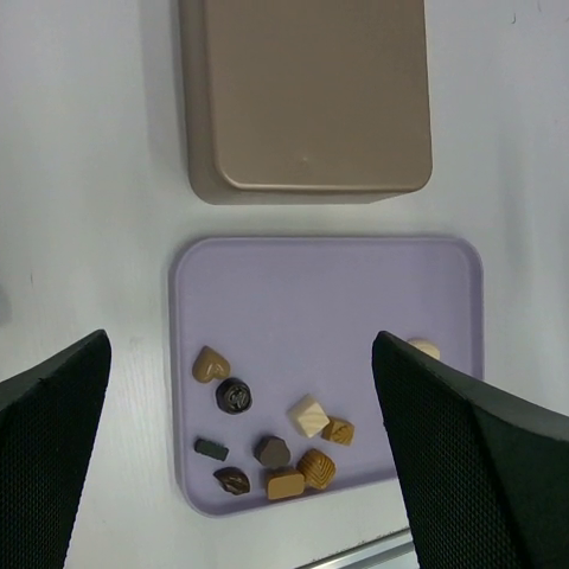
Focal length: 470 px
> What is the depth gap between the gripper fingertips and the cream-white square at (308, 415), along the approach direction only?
8.2 cm
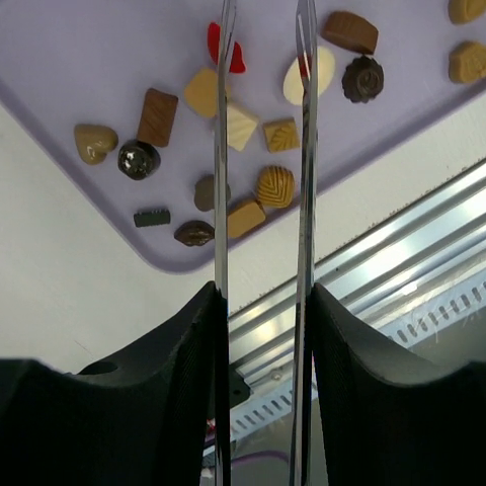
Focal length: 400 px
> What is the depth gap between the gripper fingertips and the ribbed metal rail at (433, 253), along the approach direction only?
12.9 cm
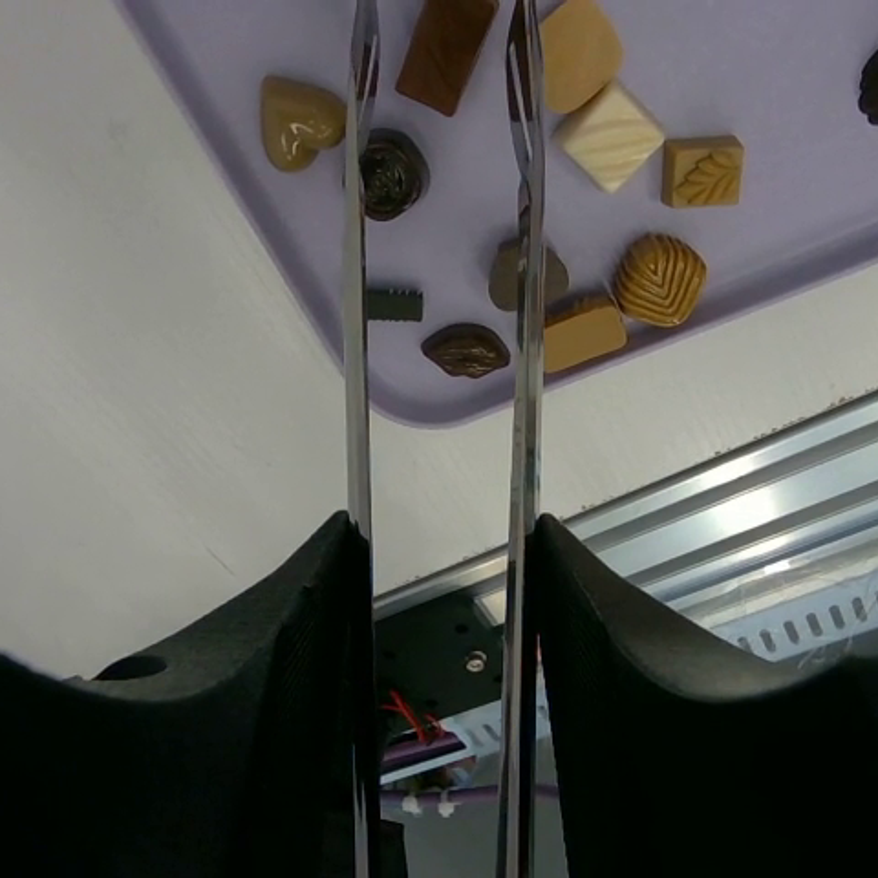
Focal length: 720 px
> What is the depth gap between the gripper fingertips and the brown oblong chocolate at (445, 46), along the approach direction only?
14.2 cm
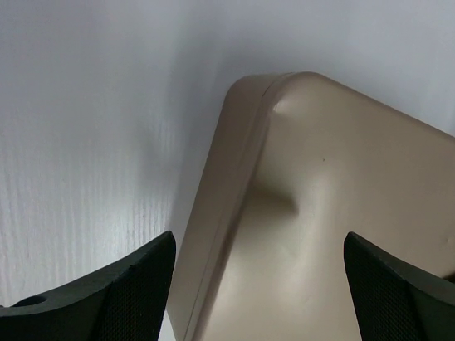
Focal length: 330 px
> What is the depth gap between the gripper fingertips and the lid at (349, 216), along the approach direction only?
2.6 cm
